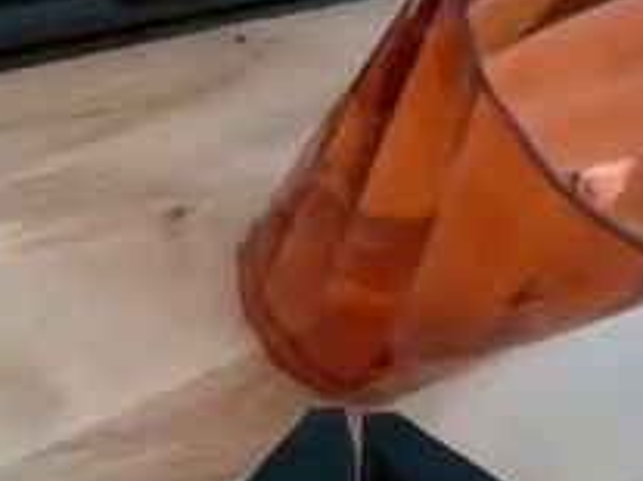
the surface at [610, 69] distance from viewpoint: 9.9 inches
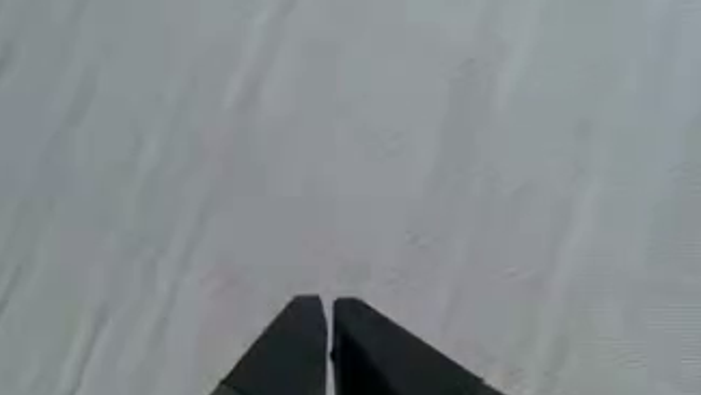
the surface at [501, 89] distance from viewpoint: 7.3 inches
